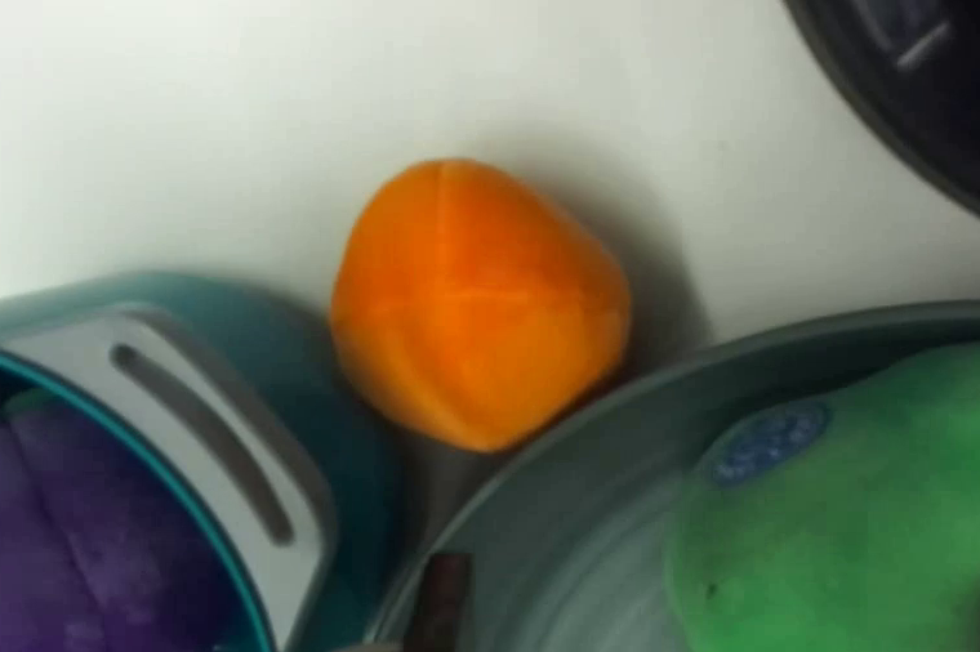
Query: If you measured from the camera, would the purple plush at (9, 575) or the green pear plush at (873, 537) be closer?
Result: green pear plush
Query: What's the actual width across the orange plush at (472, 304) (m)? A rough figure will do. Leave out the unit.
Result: 0.05
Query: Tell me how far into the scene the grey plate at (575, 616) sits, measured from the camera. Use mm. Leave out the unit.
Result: 220
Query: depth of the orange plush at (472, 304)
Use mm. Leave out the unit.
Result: 162
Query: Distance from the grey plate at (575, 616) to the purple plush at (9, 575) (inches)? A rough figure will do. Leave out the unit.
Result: 5
